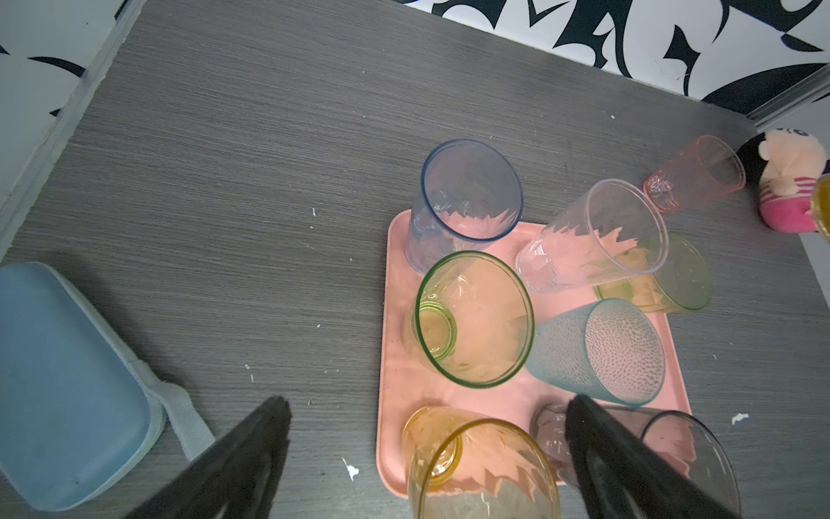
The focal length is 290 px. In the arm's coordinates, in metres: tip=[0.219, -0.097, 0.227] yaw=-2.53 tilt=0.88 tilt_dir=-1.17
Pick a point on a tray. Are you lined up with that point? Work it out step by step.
Tray: pixel (413, 388)
Going straight down, the gripper lands at: (370, 388)
Error right in the image ~ 0.044 m
Error up in the image ~ 0.000 m
Image right, in the arm's axes = (cos(yaw), sin(yaw)) = (cos(-2.53), sin(-2.53)) = (-0.819, -0.574)
Image up, in the arm's axes = (-sin(yaw), cos(yaw)) = (0.574, -0.819)
Move = error right * image right + error up * image up = 0.044 * (-0.819, -0.574) + 0.000 * (0.574, -0.819) = (-0.036, -0.025) m
Goal = tip + move = (0.219, -0.097) + (-0.036, -0.025) = (0.183, -0.122) m
Distance to move = sqrt((-0.036)**2 + (-0.025)**2) = 0.044 m
Lined up (within 0.02 m)? 0.044 >= 0.02, so no
